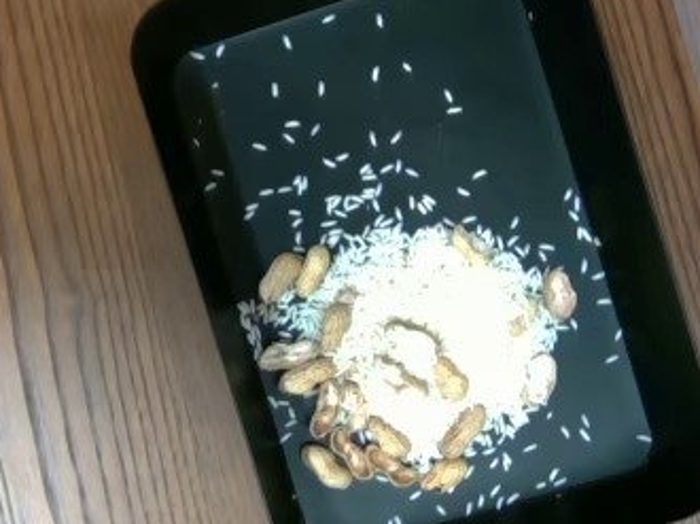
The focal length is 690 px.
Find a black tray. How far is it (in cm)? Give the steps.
Pixel: (535, 92)
Edge pixels: (213, 318), (644, 189)
Span in the image = √((644 - 213)² + (318 - 189)²) = 450 px
Real span ≈ 19.2 cm
Distance = focal length · real span / span in the image = 690 · 19.2 / 450 = 29.4 cm
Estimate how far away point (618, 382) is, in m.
0.317
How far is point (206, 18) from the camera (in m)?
0.308
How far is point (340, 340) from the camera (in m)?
0.318
